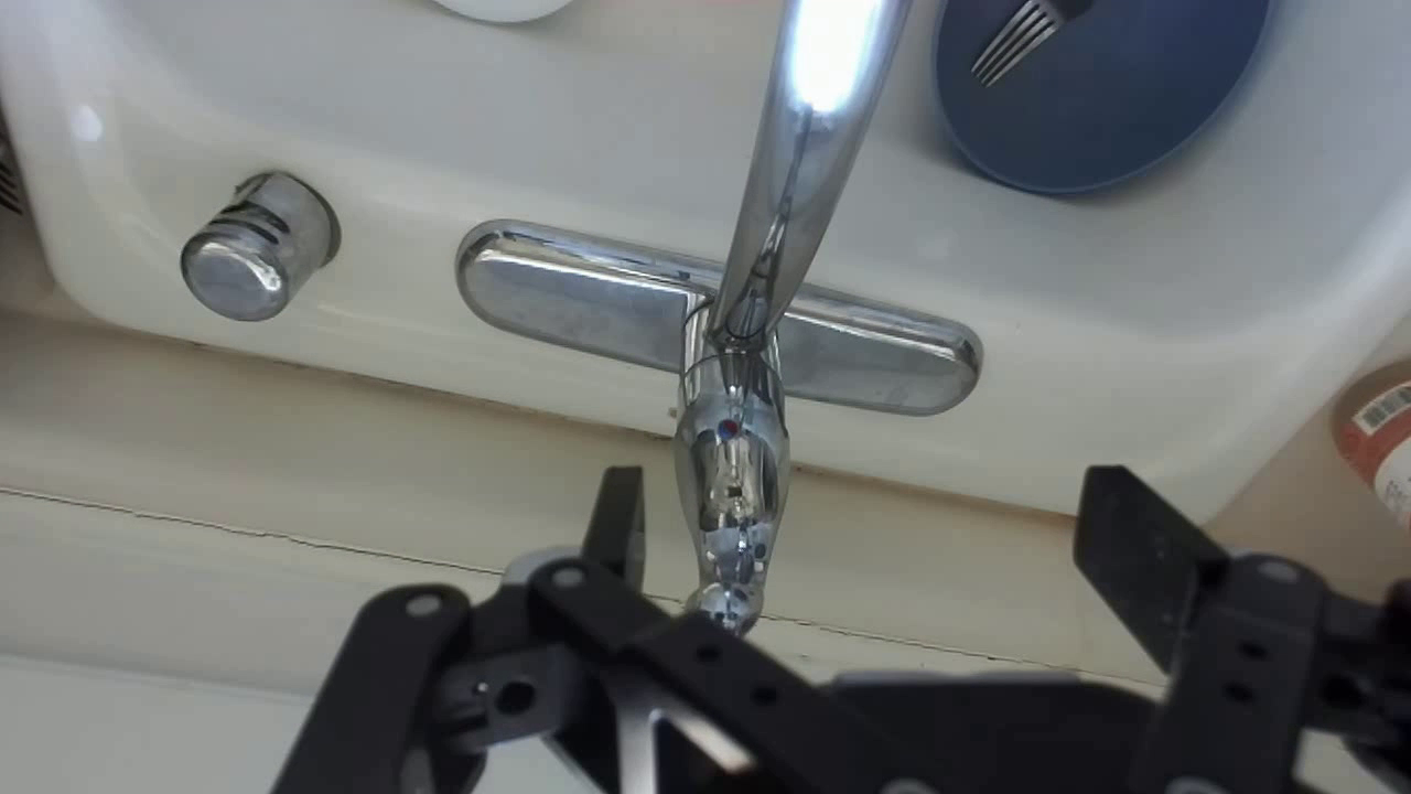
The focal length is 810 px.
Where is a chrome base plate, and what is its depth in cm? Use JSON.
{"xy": [589, 300], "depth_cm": 37.9}
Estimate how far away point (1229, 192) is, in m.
0.473
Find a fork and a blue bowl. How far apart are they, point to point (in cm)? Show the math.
Fork: pixel (1015, 44), depth ≈ 48.1 cm
Blue bowl: pixel (1113, 109), depth ≈ 48.9 cm
Difference across the image ≈ 7.2 cm
Depth difference = 48.9 - 48.1 = 0.8 cm
Straight-line distance = √(difference across the image² + depth difference²) = √(7.2² + 0.8²) = 7.2 cm
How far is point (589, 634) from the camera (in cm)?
10.1
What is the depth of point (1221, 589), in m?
0.112
